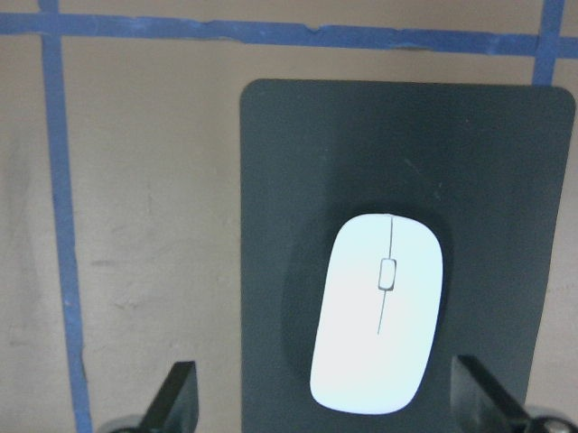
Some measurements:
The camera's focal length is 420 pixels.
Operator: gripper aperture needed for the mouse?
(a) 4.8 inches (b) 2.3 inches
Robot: (b)
